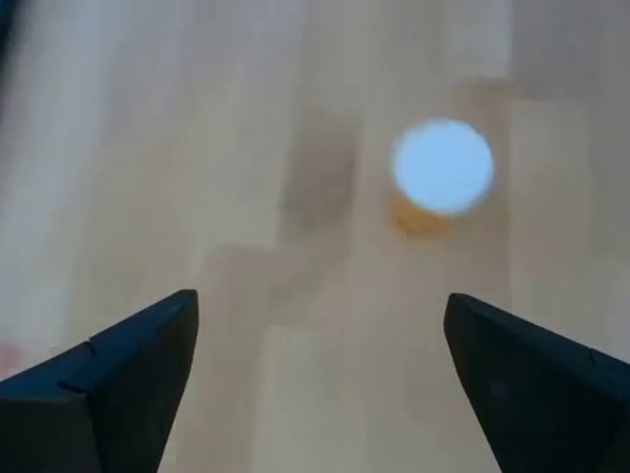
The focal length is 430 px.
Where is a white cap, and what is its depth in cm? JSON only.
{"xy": [442, 151], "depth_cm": 19.9}
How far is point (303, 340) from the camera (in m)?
0.26
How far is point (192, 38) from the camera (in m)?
0.32
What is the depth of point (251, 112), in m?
0.30
